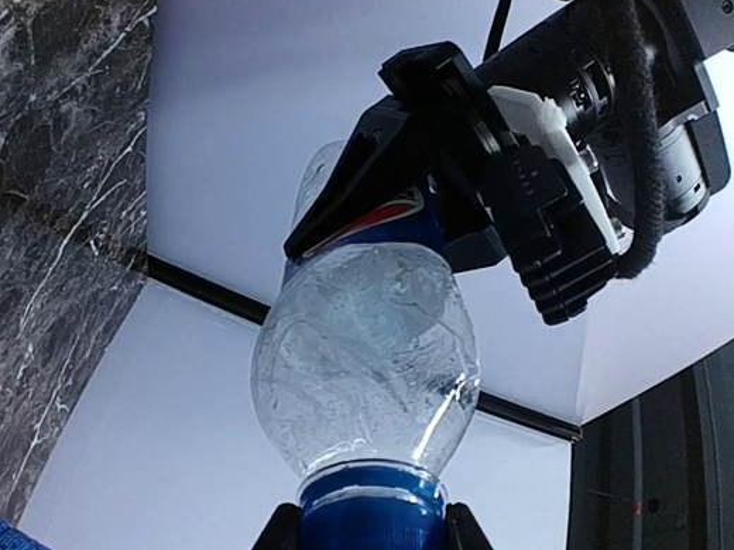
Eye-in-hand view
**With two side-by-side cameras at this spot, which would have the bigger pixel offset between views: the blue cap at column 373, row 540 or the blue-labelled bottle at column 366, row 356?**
the blue cap

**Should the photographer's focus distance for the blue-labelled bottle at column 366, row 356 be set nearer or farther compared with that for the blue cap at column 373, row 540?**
farther

